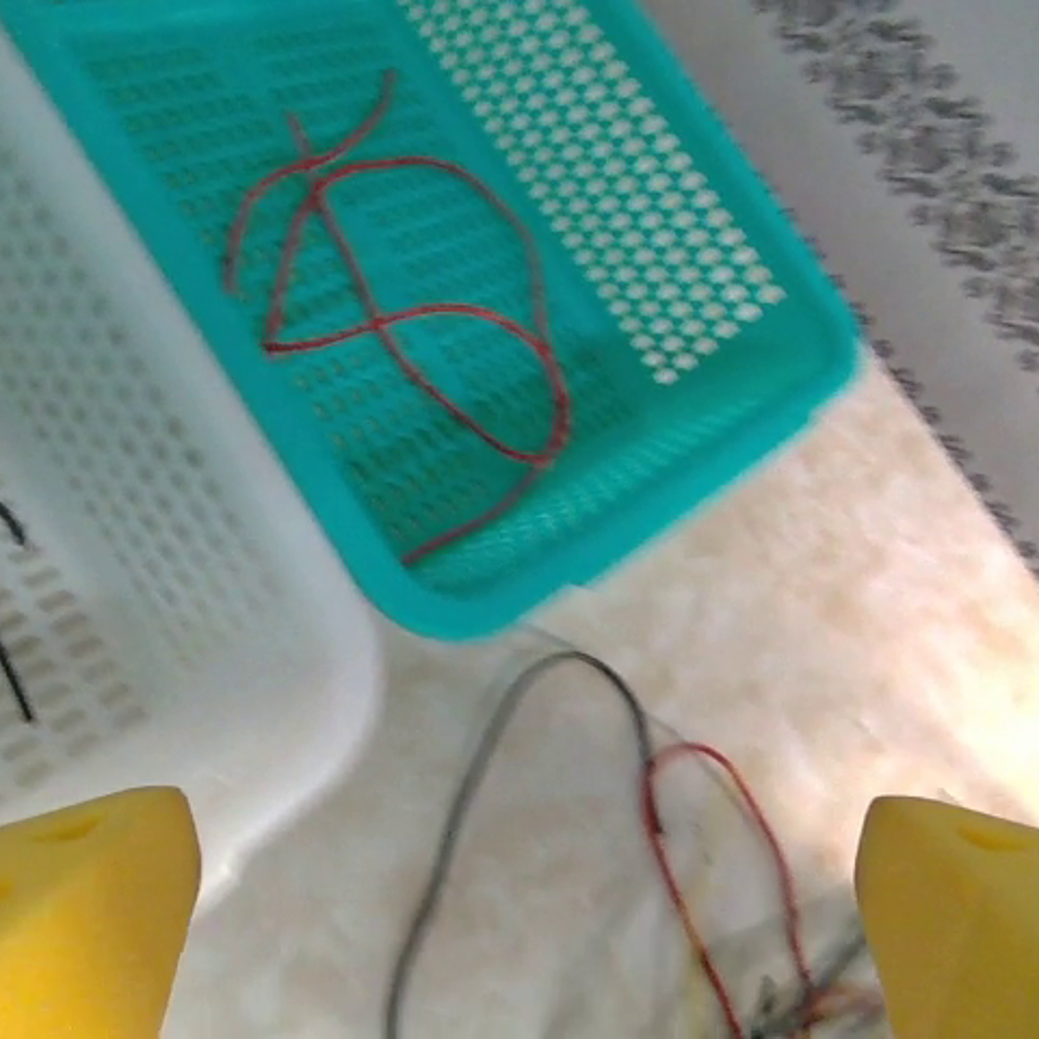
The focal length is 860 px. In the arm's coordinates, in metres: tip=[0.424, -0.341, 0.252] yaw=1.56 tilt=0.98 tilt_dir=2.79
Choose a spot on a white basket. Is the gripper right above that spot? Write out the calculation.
White basket: at (191, 633)
Going straight down, the gripper lands at: (206, 896)
Offset right in the picture: about -0.023 m
Offset up in the picture: about 0.076 m
Picture right, in the arm's axes = (cos(yaw), sin(yaw)) = (cos(1.56), sin(1.56)) = (0.011, 1.000)
Picture up, in the arm's axes = (-sin(yaw), cos(yaw)) = (-1.000, 0.011)
Move = offset right * picture right + offset up * picture up = -0.023 * (0.011, 1.000) + 0.076 * (-1.000, 0.011) = (-0.076, -0.022) m
New position = tip + move = (0.424, -0.341) + (-0.076, -0.022) = (0.348, -0.363) m
Length of the move = sqrt((-0.076)^2 + (-0.022)^2) = 0.079 m
Lined up (within 0.02 m)? 0.079 >= 0.02, so no
